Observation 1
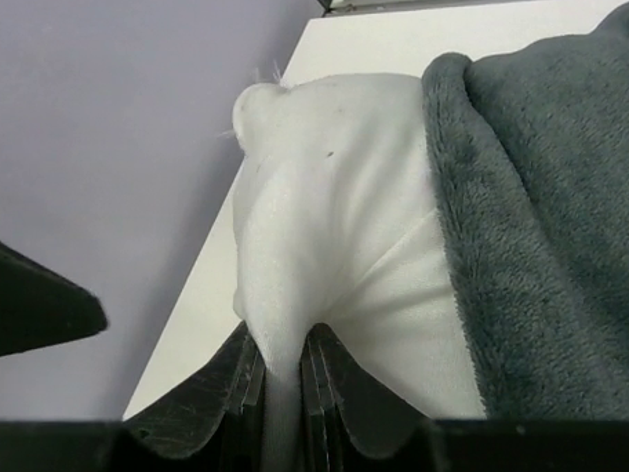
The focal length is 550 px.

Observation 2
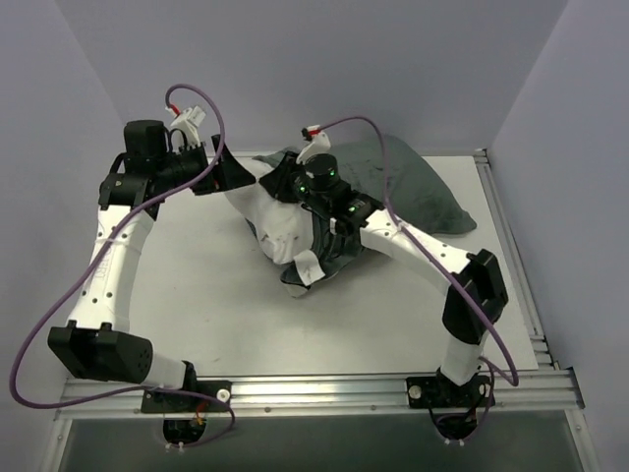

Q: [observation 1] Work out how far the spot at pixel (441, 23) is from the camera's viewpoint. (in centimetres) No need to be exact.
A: roughly 53 centimeters
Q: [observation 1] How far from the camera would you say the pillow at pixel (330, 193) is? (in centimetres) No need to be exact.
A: roughly 14 centimeters
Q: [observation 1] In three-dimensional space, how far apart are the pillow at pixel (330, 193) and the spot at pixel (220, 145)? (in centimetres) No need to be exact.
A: roughly 57 centimeters
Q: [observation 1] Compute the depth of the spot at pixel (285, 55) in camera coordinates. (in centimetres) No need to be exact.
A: roughly 72 centimeters
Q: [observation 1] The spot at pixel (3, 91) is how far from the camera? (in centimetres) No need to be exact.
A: roughly 49 centimeters
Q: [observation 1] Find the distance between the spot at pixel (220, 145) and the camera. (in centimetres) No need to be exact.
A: roughly 68 centimeters
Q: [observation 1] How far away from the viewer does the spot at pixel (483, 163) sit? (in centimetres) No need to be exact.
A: roughly 15 centimeters
